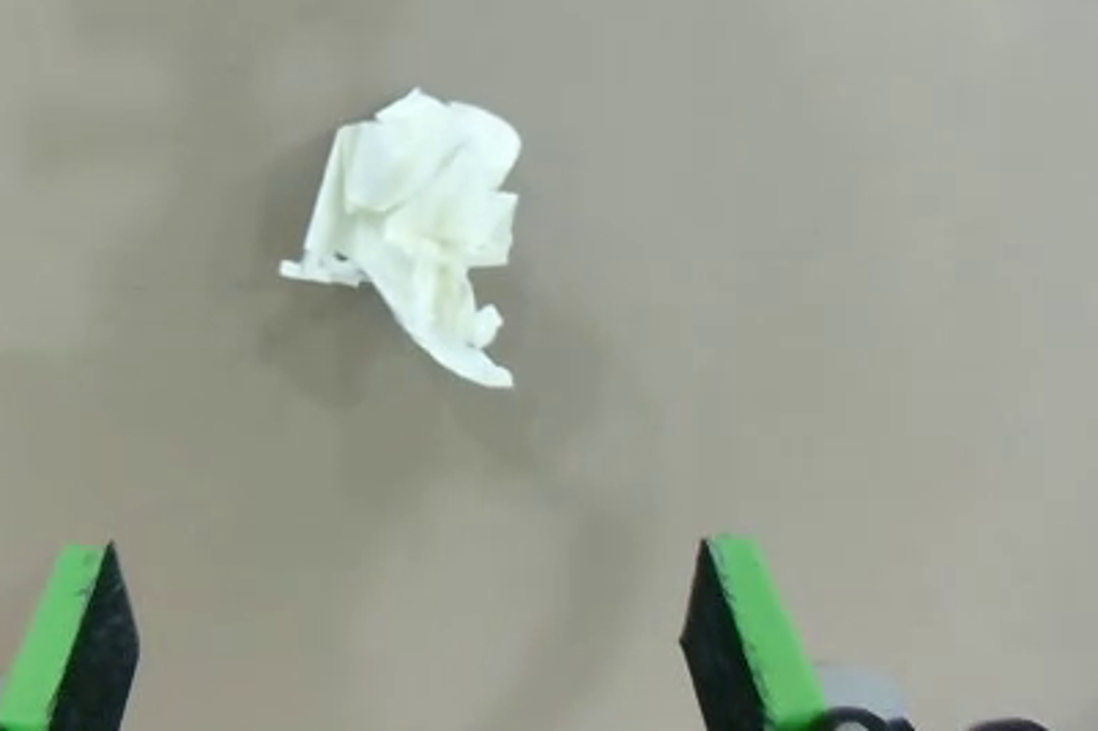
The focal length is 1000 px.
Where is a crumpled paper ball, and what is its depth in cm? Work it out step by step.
Pixel: (417, 236)
Edges: (398, 320), (487, 114)
Size in the image = √((487 − 398)² + (320 − 114)²) = 224 px
Actual size ≈ 5.5 cm
Depth = focal length × actual size / size in the image = 1000 × 5.5 / 224 = 24.6 cm
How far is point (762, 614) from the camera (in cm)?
11.1
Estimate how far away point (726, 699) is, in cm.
11.1
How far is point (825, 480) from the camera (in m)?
0.283
